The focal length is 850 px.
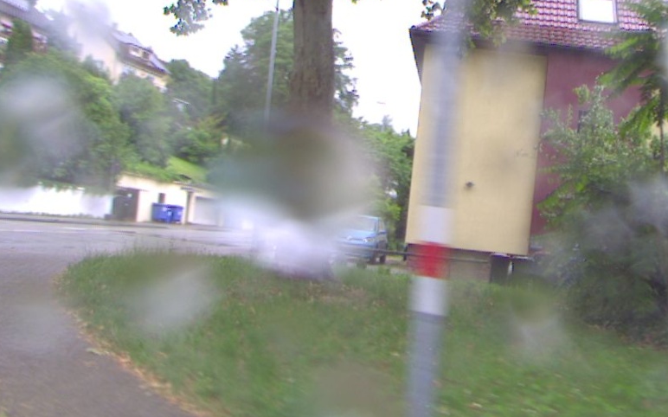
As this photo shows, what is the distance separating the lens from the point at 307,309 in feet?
33.9

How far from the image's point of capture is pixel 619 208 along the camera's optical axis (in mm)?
13095

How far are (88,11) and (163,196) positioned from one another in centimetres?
5618

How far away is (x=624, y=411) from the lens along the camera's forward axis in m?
6.27

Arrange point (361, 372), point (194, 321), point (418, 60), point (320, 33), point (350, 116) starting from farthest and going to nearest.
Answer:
1. point (350, 116)
2. point (418, 60)
3. point (320, 33)
4. point (194, 321)
5. point (361, 372)

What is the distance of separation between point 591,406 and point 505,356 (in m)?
1.85

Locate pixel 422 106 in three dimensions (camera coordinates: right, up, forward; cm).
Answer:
(268, 291, 2540)

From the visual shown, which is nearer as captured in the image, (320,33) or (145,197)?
(320,33)

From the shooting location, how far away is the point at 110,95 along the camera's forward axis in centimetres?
5444

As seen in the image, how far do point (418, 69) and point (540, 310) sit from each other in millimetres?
18023

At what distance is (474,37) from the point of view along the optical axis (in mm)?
2422

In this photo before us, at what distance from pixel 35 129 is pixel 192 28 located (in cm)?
2815

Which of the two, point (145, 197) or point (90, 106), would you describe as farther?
point (145, 197)

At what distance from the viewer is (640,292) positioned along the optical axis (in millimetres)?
11736

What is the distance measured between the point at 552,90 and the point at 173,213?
144 ft

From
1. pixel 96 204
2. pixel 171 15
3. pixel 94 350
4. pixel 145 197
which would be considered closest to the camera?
pixel 94 350

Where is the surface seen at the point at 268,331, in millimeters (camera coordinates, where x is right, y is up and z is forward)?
(-652, -1230, 8918)

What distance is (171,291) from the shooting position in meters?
10.7

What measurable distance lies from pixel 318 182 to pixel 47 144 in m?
36.4

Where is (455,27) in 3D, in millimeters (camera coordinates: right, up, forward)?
(352, 499, 2439)

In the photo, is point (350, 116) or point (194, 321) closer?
point (194, 321)

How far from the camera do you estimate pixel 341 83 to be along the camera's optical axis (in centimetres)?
1139

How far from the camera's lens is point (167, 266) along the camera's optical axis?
1335 cm
